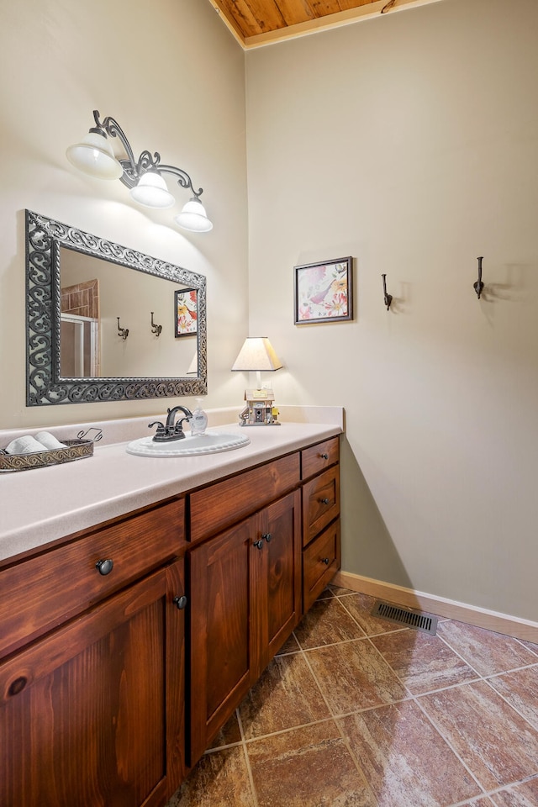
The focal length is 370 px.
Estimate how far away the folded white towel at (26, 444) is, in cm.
103.0
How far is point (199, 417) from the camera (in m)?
1.518
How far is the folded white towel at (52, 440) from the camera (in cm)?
110.1
